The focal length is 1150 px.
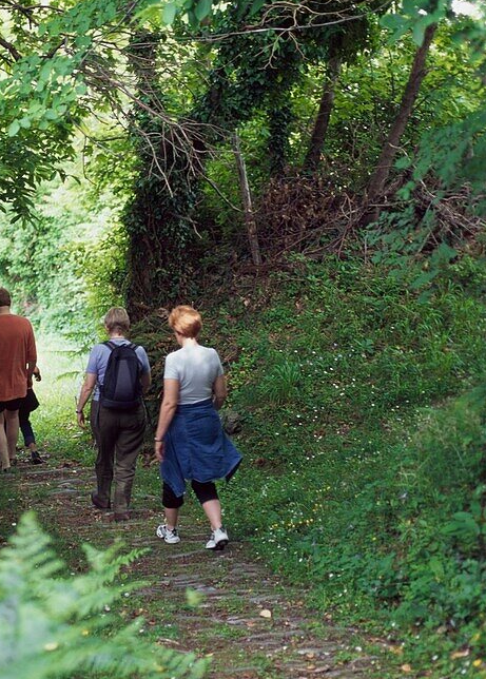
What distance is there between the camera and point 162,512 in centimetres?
1133

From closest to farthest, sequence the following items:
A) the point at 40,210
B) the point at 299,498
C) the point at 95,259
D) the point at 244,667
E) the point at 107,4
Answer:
the point at 244,667 < the point at 107,4 < the point at 299,498 < the point at 95,259 < the point at 40,210

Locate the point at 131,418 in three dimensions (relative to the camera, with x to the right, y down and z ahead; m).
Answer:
(-1.04, 0.72, 10.70)

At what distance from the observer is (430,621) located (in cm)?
698

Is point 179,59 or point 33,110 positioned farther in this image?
point 179,59

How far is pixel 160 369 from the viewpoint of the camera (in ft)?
48.3

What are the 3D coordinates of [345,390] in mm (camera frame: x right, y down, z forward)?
(1201, 595, 13620)

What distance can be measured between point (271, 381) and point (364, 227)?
3.80m

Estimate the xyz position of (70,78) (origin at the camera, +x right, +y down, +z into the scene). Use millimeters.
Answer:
(-1706, -2570, 11117)

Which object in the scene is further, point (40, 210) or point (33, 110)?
point (40, 210)

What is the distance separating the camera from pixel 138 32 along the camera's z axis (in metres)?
11.3

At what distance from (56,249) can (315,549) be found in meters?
22.1

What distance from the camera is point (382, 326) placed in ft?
50.0

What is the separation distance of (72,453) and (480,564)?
8.95m

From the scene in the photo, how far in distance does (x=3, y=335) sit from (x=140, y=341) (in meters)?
2.59

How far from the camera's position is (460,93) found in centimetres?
1746

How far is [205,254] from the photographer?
691 inches

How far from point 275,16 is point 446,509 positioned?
6227 millimetres

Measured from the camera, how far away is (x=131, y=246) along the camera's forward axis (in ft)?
54.8

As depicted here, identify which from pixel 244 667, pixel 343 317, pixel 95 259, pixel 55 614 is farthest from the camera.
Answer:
pixel 95 259

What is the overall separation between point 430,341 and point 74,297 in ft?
54.3

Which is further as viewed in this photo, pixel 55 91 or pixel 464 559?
pixel 55 91

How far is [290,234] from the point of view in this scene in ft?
57.5
